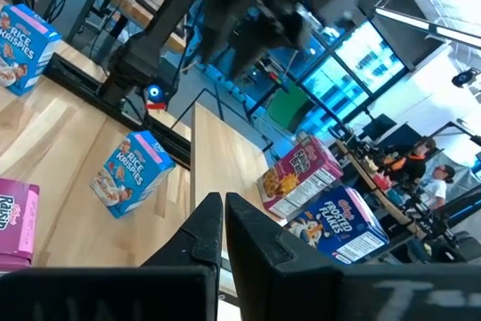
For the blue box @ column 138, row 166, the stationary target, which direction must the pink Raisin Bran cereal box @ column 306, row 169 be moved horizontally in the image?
left
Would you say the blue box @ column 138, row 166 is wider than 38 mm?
yes
